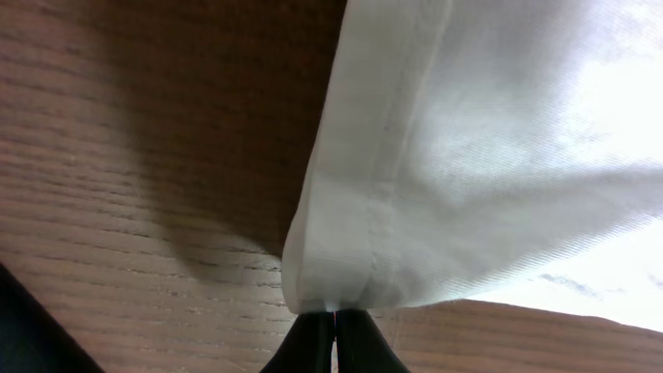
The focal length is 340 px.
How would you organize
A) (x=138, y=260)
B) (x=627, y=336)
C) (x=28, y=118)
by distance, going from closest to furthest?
(x=28, y=118), (x=138, y=260), (x=627, y=336)

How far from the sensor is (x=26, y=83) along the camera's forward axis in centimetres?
6.4

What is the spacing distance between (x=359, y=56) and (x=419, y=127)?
0.021 m

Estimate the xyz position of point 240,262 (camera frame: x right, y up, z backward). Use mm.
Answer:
(-25, -21, -92)

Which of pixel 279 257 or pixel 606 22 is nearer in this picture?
pixel 606 22

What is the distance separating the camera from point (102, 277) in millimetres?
89

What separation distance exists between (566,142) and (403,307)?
0.211ft

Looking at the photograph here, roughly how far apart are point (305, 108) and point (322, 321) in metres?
0.046

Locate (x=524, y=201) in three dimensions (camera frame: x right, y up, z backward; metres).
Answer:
(0.051, -0.004, -0.090)

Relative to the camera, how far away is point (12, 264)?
0.275 feet

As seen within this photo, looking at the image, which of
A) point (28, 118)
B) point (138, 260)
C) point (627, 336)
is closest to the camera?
point (28, 118)

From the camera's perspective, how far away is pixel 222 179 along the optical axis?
0.079m

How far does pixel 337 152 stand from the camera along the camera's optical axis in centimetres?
7.7

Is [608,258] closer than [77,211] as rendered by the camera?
No

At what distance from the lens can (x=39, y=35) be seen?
0.061m

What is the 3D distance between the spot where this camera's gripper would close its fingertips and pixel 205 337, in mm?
43

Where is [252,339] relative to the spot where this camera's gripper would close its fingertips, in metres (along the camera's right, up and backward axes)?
(-0.025, -0.015, -0.013)

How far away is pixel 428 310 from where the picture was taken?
0.364 feet

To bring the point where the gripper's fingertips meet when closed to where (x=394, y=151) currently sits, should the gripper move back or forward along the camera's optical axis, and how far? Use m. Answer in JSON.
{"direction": "back", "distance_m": 0.017}

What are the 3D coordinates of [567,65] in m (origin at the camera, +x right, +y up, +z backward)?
(0.051, 0.026, -0.072)

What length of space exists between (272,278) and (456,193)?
5.5 centimetres

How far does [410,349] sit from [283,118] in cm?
9.6

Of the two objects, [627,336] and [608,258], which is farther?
[627,336]

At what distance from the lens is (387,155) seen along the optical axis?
0.259ft

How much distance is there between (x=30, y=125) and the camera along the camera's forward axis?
0.068 meters

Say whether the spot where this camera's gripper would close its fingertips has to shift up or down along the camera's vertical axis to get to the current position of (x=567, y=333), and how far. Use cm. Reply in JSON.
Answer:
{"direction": "down", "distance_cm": 2.2}

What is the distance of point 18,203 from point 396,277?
9.4cm
